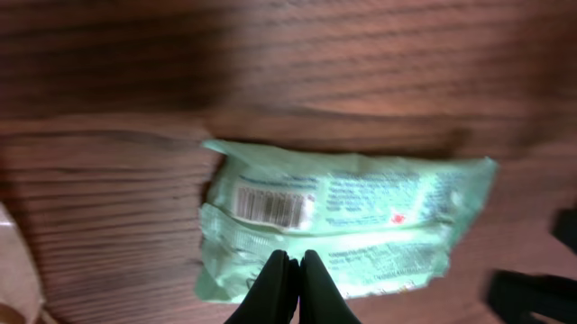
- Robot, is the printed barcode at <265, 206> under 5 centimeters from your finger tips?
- Yes
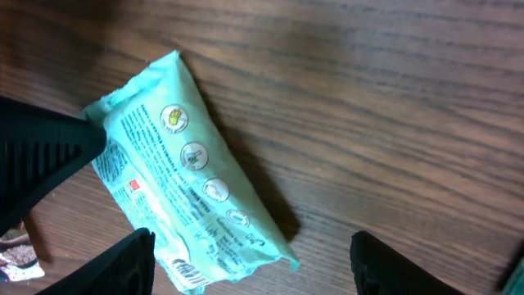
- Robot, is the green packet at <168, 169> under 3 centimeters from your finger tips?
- No
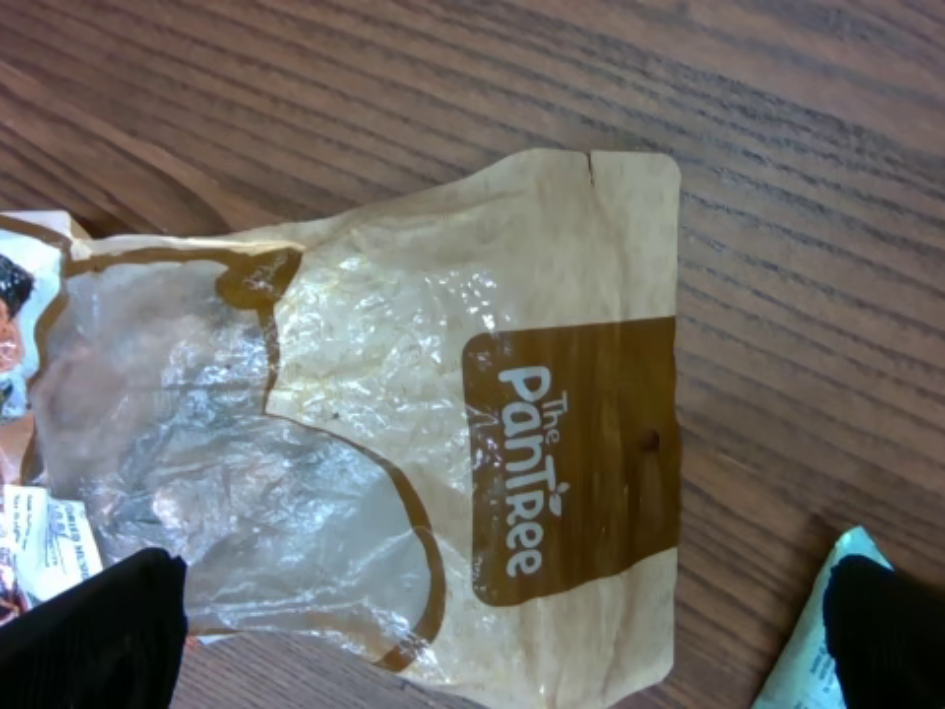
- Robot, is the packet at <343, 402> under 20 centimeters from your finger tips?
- Yes
